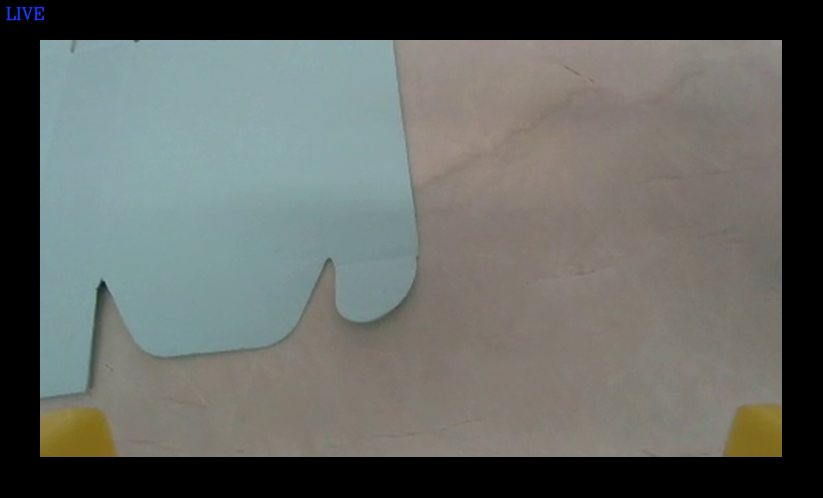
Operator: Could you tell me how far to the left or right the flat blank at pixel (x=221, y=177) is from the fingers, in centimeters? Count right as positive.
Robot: -9.4
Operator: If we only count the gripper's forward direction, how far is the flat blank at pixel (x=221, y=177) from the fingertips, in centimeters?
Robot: 20.5
